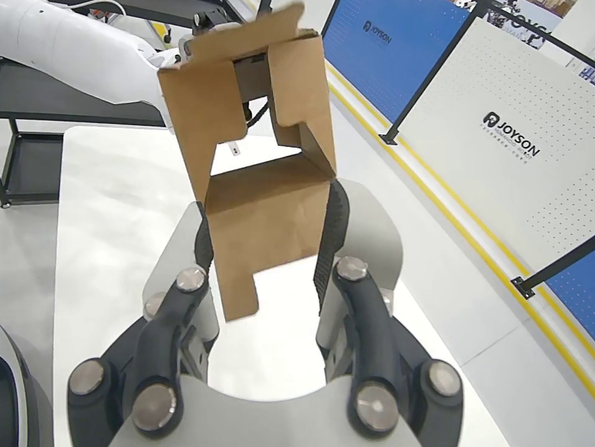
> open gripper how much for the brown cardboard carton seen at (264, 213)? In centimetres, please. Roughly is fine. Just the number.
8
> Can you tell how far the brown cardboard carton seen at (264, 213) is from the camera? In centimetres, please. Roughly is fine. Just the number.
17
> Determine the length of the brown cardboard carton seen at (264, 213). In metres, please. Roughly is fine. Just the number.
0.12
